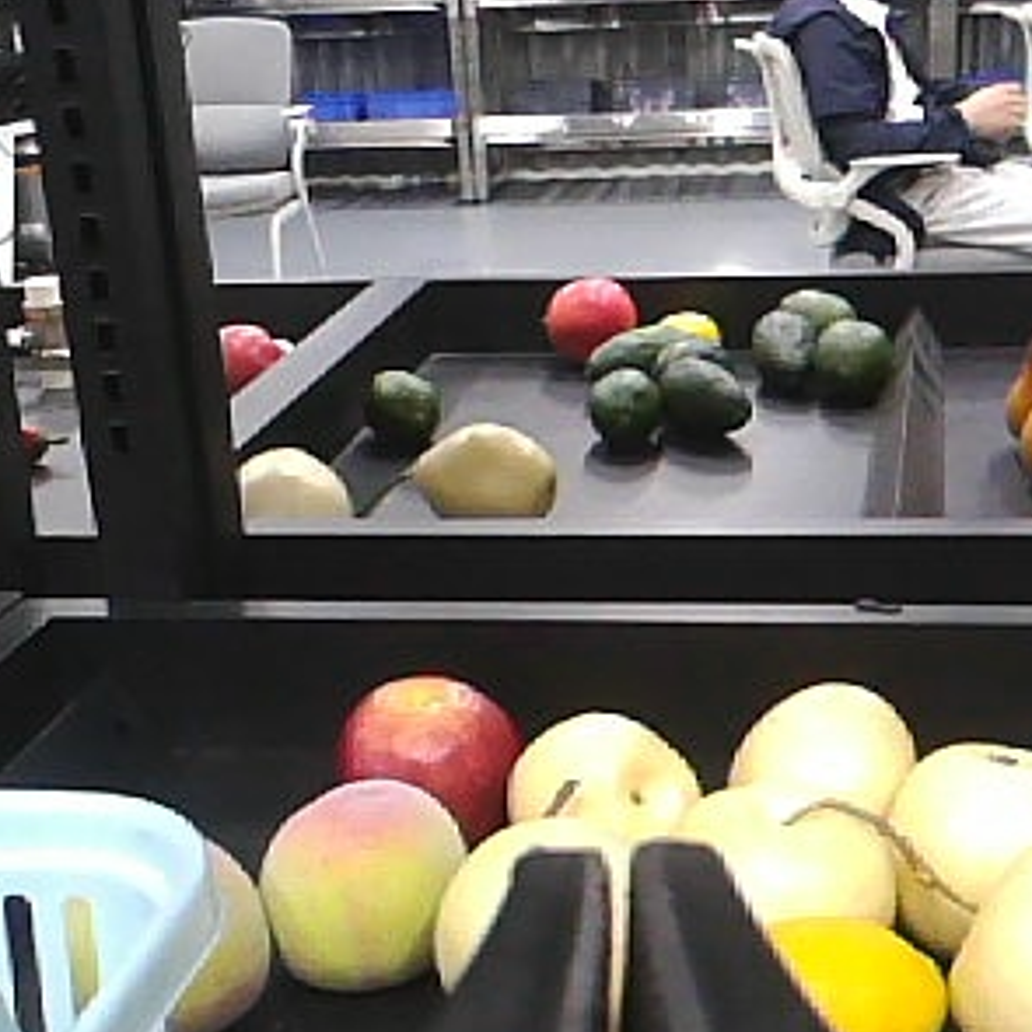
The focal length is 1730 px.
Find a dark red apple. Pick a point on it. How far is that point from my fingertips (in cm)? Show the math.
Where the fingertips would meet: pixel (611, 976), depth ≈ 12.0 cm
Dark red apple: pixel (592, 313), depth ≈ 149.1 cm
Ahead = object depth - fingertip depth = 149.1 - 12.0 = 137.1 cm
Right of the fingertips ≈ -1.5 cm
Down from the fingertips ≈ -23.1 cm
Total distance = sqrt(ahead^2 + right^2 + down^2) = sqrt(137.1^2 + (-1.5)^2 + (-23.1)^2) = 139.0 cm
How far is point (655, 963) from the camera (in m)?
0.099
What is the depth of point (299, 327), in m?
1.606
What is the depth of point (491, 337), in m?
1.587
